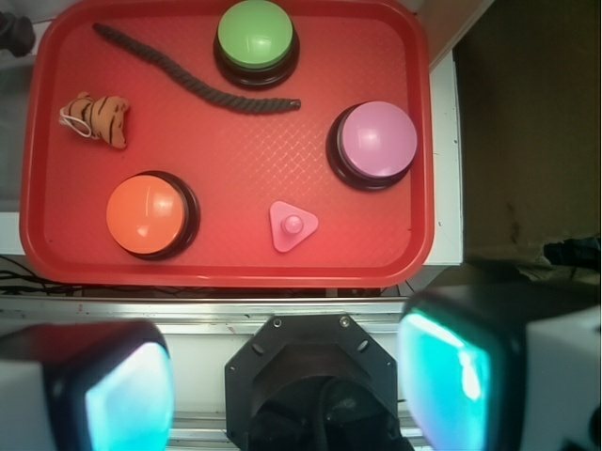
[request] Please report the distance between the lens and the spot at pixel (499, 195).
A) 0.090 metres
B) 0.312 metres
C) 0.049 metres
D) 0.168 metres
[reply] B) 0.312 metres
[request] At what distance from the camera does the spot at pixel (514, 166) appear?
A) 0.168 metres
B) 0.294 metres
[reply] B) 0.294 metres
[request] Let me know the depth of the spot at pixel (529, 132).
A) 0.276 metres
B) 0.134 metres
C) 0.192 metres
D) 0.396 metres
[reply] A) 0.276 metres
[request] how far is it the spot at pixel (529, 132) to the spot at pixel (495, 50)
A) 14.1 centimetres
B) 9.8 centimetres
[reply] B) 9.8 centimetres
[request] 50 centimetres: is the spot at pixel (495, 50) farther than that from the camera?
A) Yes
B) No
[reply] B) No
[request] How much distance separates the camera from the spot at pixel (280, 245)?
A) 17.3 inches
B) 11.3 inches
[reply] B) 11.3 inches
